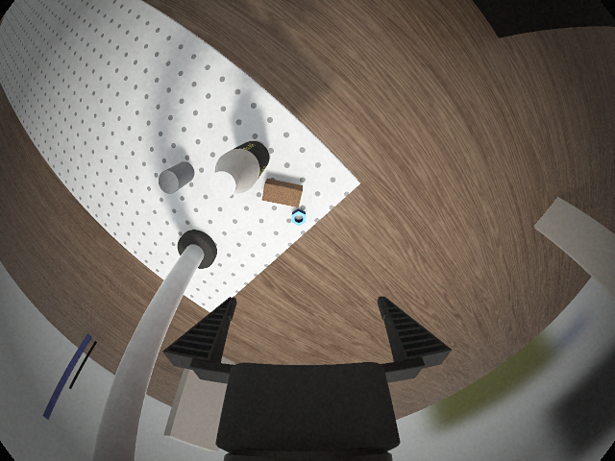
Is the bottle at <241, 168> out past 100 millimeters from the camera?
yep

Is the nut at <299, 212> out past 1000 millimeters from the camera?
nope

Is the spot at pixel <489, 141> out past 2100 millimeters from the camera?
nope

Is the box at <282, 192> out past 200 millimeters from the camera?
yep

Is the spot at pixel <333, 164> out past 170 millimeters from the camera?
yep

